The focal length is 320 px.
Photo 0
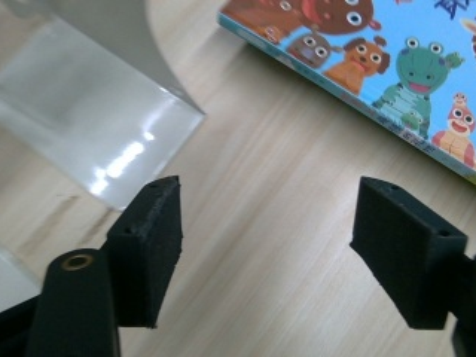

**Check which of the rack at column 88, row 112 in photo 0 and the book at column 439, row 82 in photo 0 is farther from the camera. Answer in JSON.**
{"value": "rack"}

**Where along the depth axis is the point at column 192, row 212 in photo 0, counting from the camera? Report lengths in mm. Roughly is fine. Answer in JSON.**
{"value_mm": 202}

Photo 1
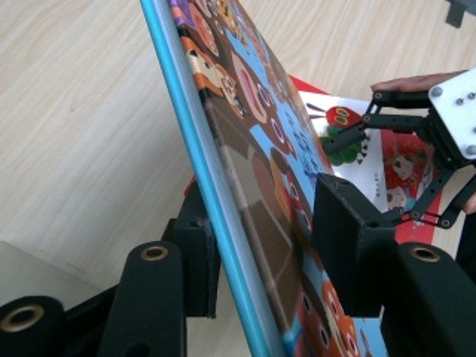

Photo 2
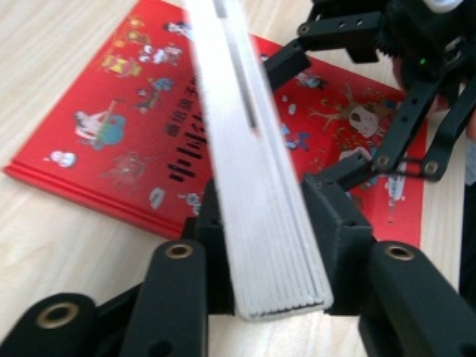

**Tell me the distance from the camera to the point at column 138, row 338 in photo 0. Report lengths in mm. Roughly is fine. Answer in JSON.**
{"value_mm": 184}

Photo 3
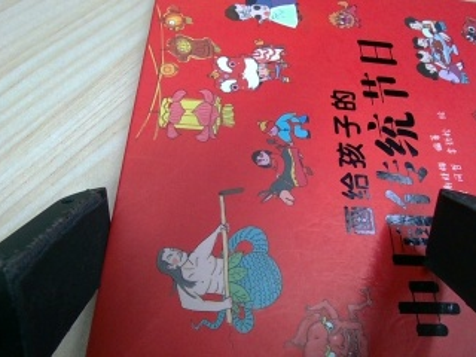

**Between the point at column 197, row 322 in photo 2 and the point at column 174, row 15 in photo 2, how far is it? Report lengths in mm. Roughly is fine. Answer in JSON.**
{"value_mm": 256}

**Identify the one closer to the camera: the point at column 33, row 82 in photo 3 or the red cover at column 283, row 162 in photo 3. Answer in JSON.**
{"value": "red cover at column 283, row 162 in photo 3"}

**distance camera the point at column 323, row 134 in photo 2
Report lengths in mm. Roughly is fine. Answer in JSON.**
{"value_mm": 223}

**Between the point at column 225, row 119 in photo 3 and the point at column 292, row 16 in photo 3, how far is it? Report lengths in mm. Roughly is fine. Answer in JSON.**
{"value_mm": 56}

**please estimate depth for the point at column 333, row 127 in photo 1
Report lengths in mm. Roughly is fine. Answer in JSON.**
{"value_mm": 336}

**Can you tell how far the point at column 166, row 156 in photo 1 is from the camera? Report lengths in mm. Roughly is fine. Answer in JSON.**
{"value_mm": 321}

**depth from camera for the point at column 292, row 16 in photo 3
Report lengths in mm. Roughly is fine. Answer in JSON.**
{"value_mm": 123}

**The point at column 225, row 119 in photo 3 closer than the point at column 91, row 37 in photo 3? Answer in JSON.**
{"value": true}

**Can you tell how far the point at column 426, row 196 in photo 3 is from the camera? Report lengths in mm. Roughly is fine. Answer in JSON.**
{"value_mm": 93}

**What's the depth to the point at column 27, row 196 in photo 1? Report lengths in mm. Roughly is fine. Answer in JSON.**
{"value_mm": 289}

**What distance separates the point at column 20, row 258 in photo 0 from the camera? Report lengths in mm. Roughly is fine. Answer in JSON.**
{"value_mm": 194}

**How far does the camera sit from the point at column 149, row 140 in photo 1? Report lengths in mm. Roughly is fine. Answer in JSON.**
{"value_mm": 323}

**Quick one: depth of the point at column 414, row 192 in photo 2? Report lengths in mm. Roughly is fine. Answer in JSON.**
{"value_mm": 217}

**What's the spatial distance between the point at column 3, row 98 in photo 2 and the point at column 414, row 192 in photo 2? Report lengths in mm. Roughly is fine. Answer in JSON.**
{"value_mm": 280}

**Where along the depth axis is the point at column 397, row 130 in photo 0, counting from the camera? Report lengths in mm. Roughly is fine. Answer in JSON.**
{"value_mm": 183}

